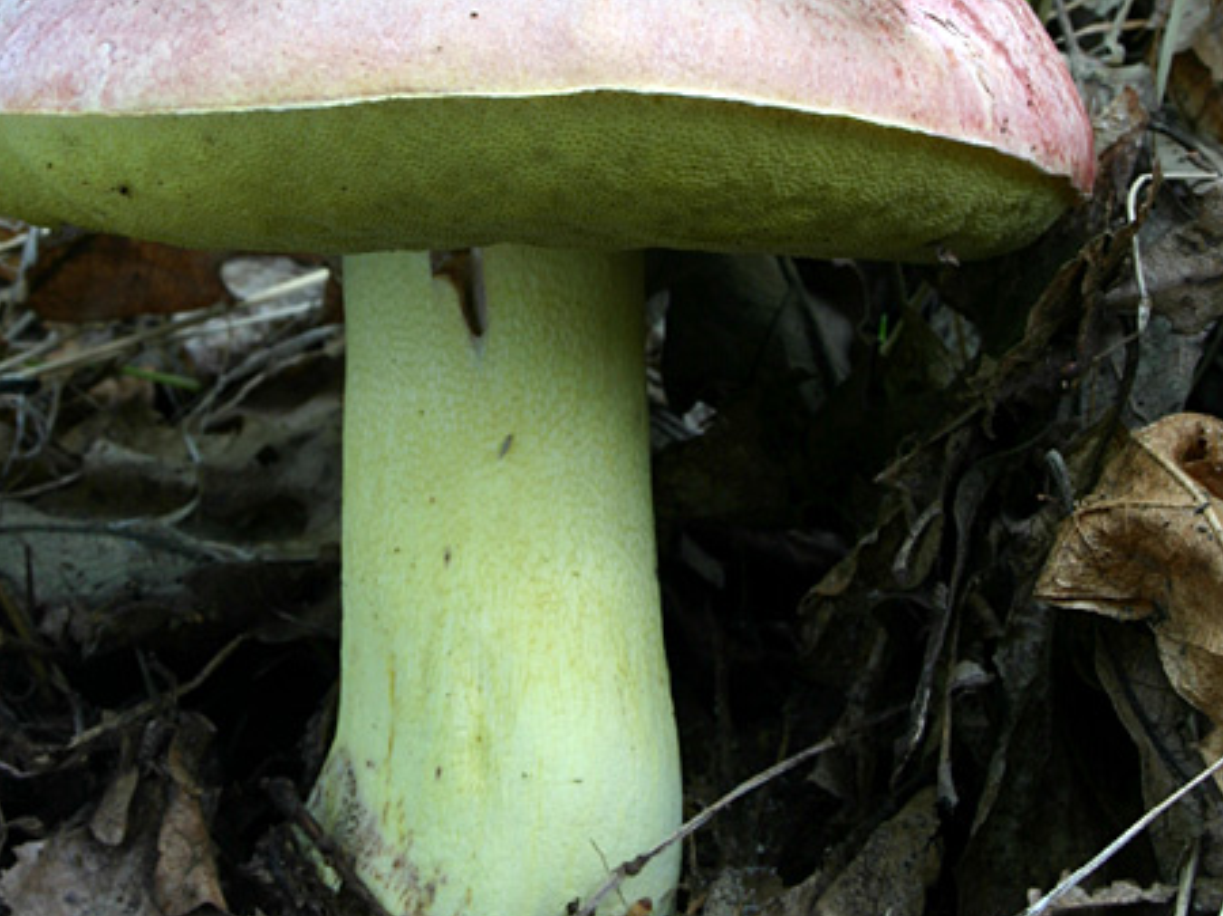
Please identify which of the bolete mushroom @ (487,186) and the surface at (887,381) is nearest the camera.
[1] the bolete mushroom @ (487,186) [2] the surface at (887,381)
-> [1]
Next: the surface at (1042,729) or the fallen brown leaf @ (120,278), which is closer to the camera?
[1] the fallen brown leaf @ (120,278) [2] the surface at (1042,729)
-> [2]
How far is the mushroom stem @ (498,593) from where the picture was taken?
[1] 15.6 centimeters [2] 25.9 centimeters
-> [2]
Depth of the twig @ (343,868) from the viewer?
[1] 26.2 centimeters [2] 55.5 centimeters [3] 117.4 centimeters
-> [1]
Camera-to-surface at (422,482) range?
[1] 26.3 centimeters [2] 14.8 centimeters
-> [1]
